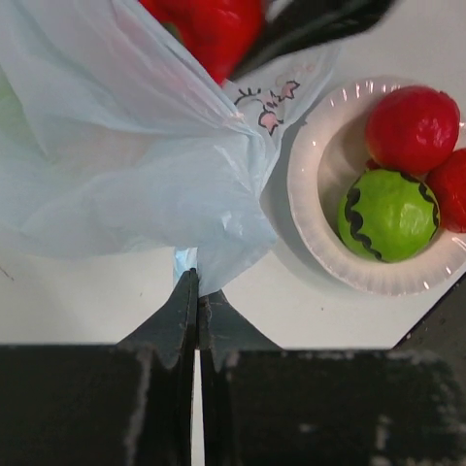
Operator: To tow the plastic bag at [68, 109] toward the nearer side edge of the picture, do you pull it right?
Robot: no
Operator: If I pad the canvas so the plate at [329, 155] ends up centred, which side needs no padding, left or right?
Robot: left
